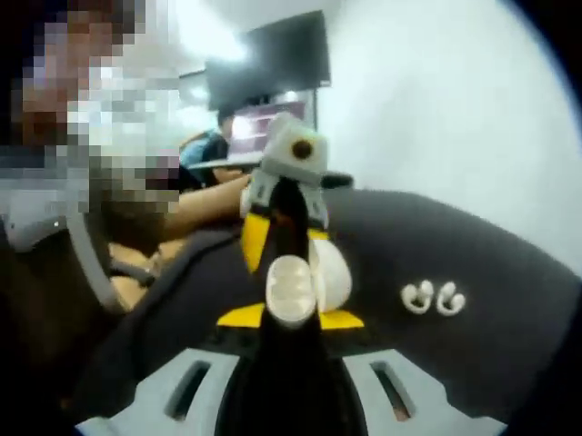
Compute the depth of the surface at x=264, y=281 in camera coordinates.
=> 16.7 cm.
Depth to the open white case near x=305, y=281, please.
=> 11.0 cm.
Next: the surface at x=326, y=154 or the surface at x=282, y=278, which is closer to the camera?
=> The surface at x=282, y=278.
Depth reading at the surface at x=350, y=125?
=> 122.5 cm.
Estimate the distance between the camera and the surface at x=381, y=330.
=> 10.4 cm.
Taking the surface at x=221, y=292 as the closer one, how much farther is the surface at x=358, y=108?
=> 90.0 cm.
